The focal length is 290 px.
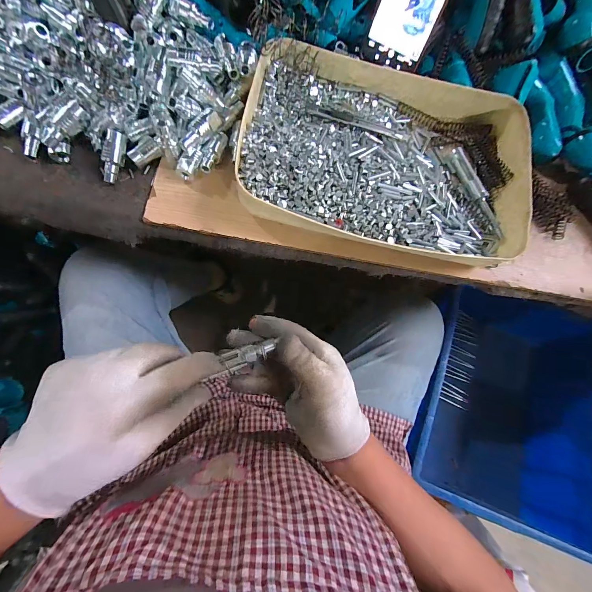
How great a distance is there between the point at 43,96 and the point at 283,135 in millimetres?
247

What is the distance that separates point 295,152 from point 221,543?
1.108ft

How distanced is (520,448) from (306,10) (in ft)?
2.535

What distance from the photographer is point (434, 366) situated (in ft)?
1.559

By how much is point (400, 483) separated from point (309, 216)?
0.869 feet

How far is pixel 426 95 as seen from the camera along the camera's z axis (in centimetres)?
36.0

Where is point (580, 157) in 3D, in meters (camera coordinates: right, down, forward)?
(0.380, -0.184, 0.381)

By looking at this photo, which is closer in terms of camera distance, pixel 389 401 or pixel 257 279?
pixel 389 401

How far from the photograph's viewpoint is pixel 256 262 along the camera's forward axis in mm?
864

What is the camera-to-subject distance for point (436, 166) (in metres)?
0.370

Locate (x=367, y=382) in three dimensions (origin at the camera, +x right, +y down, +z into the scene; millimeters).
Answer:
(108, 131, 432)

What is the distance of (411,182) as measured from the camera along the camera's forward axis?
33.9cm

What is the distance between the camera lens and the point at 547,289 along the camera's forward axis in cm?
36.7

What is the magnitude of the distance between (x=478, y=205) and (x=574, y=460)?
474 millimetres

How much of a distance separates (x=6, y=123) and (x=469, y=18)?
557mm

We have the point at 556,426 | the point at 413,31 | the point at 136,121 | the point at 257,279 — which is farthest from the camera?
the point at 257,279

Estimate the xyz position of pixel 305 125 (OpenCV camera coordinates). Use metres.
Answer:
(0.011, -0.205, 0.343)

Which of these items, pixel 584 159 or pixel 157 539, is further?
pixel 584 159

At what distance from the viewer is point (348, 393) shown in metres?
0.250

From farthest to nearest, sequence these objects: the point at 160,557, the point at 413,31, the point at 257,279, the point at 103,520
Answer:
the point at 257,279 > the point at 413,31 > the point at 103,520 > the point at 160,557

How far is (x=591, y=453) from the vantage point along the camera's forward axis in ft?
1.540

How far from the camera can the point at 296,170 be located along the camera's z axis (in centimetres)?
29.8
